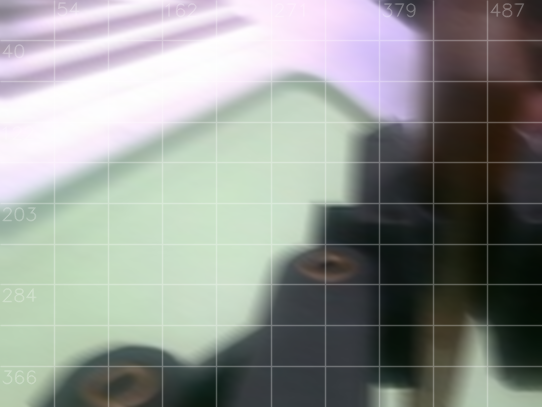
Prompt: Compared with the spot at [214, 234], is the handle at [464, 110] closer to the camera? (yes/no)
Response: yes

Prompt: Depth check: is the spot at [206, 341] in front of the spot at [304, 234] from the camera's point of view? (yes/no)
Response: yes

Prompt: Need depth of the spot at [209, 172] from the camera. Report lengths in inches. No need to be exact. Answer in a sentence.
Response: It's about 12in away.

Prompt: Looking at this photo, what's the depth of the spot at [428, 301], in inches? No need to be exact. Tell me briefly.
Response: Around 4in.

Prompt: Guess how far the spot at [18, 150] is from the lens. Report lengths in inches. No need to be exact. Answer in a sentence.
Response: It's roughly 11in from the lens.

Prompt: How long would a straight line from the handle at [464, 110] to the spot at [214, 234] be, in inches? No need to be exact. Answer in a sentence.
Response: It's about 8in.

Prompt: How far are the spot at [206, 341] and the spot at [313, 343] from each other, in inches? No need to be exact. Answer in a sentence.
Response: It's about 7in.

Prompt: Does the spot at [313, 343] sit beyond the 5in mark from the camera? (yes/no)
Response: no

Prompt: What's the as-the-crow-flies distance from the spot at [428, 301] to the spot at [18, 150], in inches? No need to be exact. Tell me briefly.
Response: Roughly 9in in a straight line.

